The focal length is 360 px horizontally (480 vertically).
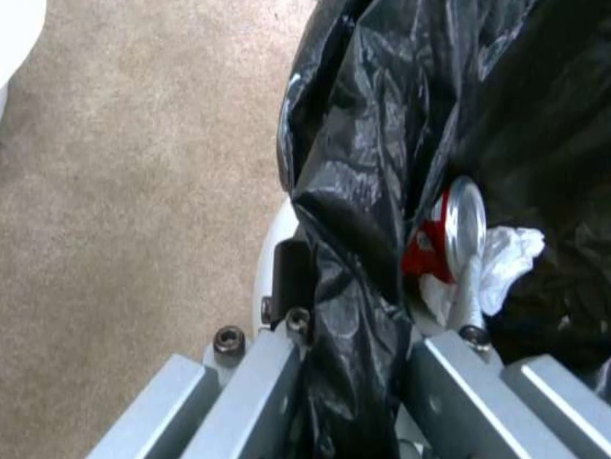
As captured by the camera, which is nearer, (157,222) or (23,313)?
(23,313)

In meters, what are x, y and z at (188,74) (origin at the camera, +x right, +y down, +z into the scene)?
(-0.189, -0.188, 0.571)

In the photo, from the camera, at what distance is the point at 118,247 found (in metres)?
0.431

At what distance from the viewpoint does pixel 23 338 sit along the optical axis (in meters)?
0.360

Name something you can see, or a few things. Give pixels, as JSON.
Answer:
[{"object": "black bag", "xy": [381, 118]}, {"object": "crushed red can", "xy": [446, 237]}, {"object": "white tissue", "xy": [509, 259]}]

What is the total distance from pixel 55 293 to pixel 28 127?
17.6 cm

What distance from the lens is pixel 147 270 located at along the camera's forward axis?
17.11 inches

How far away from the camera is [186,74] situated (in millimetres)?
569

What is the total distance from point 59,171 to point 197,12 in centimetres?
32.8

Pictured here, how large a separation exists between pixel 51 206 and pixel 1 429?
0.619 ft

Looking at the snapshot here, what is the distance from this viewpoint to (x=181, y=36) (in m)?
0.596

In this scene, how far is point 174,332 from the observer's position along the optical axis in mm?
421

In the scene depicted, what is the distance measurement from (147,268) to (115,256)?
1.56 inches

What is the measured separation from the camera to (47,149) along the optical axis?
43.9cm

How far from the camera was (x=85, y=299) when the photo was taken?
1.303 feet

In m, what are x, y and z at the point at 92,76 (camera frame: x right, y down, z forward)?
(-0.309, -0.166, 0.503)

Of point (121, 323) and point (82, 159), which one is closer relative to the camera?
point (121, 323)

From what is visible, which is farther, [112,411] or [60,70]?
[60,70]
